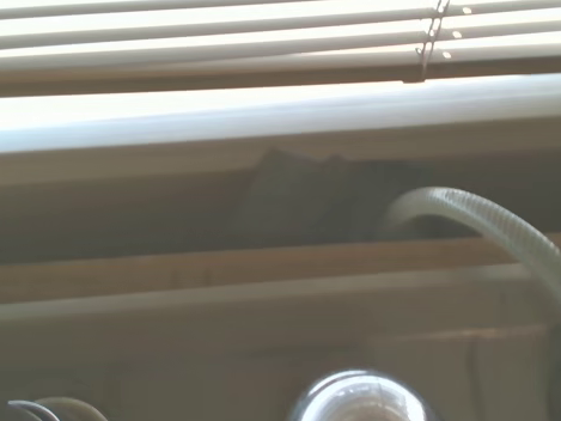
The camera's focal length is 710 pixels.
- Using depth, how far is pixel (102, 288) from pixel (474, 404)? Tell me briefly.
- Pixel (102, 288) and pixel (474, 404) sit about 15.3 cm from each other.
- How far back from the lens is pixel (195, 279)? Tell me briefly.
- Along the camera's viewing axis, pixel (195, 279) is 30.0 cm out.
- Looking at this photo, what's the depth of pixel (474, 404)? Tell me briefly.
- Looking through the camera, pixel (474, 404) is about 26.2 cm away.
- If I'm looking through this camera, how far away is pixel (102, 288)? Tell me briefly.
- From the lens, pixel (102, 288) is about 29.6 cm away.
